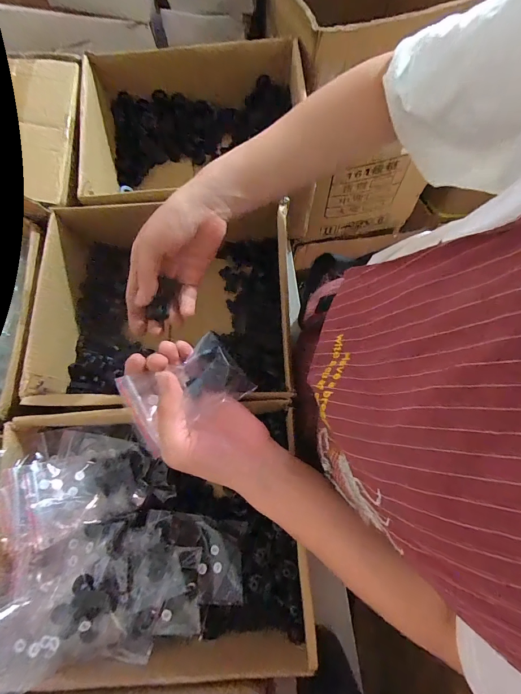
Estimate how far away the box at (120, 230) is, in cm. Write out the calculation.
Edges: (32, 305), (287, 303)
True size ≈ 34.4 cm
Apparent size = √((287 - 32)² + (305 - 303)²) = 255 px
Focal length ≈ 330 px
Depth = focal length · true size / apparent size = 330 · 34.4 / 255 = 44.5 cm
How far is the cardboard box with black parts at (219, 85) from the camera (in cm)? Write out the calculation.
Edges: (79, 117), (305, 96)
True size ≈ 35.0 cm
Apparent size = √((305 - 79)² + (117 - 96)²) = 227 px
Depth = focal length · true size / apparent size = 330 · 35.0 / 227 = 50.9 cm
